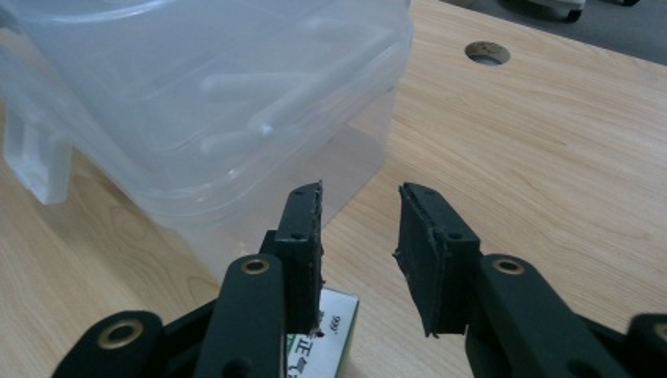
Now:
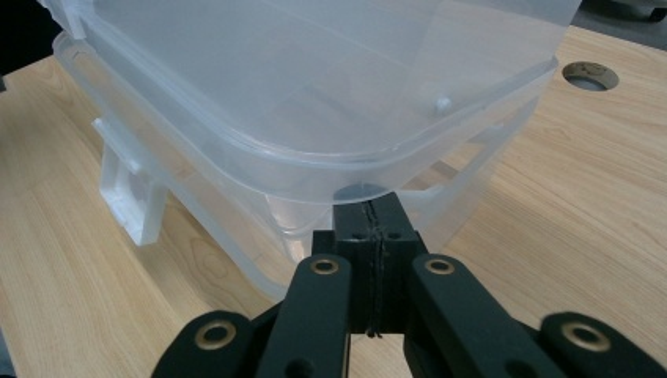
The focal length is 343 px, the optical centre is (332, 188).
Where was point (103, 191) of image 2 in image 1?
[8, 158]
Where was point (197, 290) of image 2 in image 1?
[115, 253]
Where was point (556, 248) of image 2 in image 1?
[448, 194]
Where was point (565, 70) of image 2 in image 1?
[468, 48]
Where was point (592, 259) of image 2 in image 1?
[477, 201]
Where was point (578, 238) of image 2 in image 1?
[467, 185]
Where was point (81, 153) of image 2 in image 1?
out of view
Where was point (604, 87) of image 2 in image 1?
[499, 62]
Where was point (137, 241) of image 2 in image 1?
[43, 201]
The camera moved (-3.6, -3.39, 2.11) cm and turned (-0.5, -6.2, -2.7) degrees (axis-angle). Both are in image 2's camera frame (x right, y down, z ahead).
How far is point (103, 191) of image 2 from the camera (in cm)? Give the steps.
Same point in image 1: (8, 158)
Lens distortion: small
With the camera's turn undone = (8, 158) rotated by (0.5, 6.2, 2.7) degrees = (73, 145)
Parallax in y = 145 - 191 = -46 px
Pixels from centre = 145 - 188 = -43 px
Depth = (focal length × move down - pixels from centre × move ahead) / parallax = (343 × (-3.39) - (-43) × 2.11) / (-46) = (-1162.77 - (-90.73)) / (-46) = -1072.04 / (-46) = 23.3 cm
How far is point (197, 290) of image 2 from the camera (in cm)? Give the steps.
Same point in image 1: (115, 253)
Lens distortion: small
With the camera's turn undone = (115, 253) rotated by (0.5, 6.2, 2.7) degrees = (162, 237)
Parallax in y = 237 - 290 = -53 px
Pixels from centre = 237 - 188 = 49 px
Depth = (focal length × move down - pixels from centre × move ahead) / parallax = (343 × (-3.39) - 49 × 2.11) / (-53) = (-1162.77 - 103.39) / (-53) = -1266.16 / (-53) = 23.9 cm
